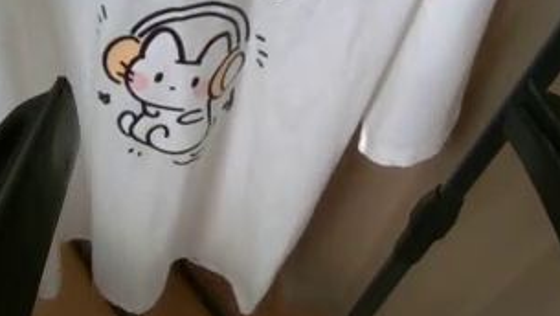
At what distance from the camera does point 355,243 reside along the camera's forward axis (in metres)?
1.072

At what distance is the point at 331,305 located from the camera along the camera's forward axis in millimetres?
1251

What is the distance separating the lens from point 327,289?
4.040ft

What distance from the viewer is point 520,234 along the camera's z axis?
0.815m
